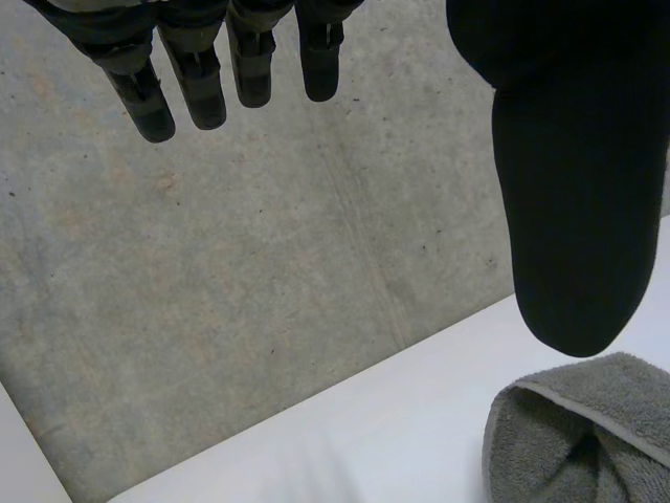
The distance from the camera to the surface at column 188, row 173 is 62 centimetres.
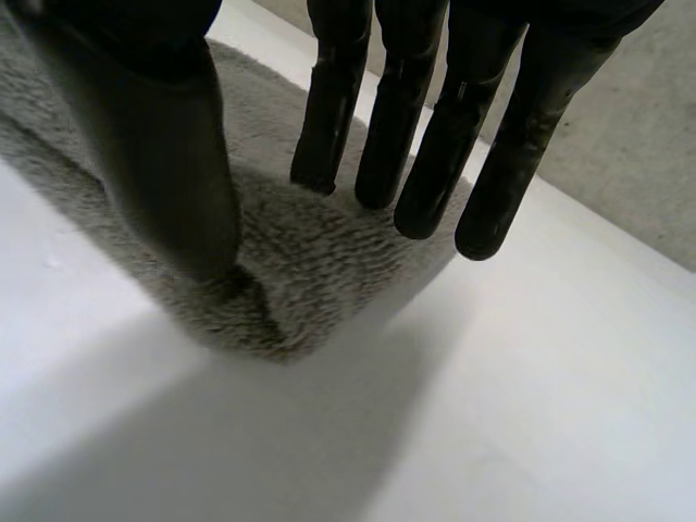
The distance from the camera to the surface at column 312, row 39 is 74 centimetres.
